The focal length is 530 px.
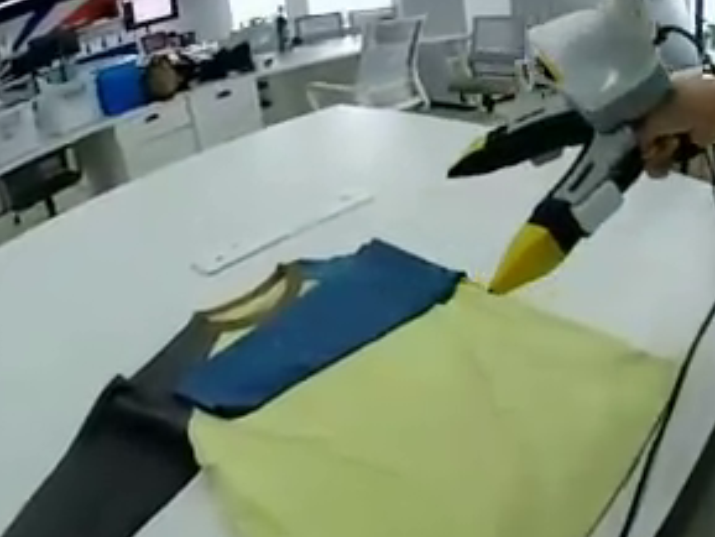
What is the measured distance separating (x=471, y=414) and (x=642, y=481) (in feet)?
0.474

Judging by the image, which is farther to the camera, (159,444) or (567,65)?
(159,444)

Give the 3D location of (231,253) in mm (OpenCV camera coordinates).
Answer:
(-171, -23, 697)

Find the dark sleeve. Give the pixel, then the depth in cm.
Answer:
(63, 508), 34.7 cm

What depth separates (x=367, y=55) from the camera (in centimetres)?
241.7

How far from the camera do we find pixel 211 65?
2637 millimetres

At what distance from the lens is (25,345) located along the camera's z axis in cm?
58.0

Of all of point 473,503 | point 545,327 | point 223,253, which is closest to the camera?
point 473,503

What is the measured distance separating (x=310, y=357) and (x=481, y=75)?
145.68 inches

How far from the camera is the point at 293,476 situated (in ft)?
1.170

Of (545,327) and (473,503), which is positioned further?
(545,327)

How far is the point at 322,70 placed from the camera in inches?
128.17

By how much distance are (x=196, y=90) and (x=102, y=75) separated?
491 mm

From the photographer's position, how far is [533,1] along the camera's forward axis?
180.33 inches

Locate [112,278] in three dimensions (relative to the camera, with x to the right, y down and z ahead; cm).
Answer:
(-35.5, 0.5, 70.2)

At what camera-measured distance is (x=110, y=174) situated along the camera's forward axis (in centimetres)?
255.8

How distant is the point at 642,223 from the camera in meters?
0.653

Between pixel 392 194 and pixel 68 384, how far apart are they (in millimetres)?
543
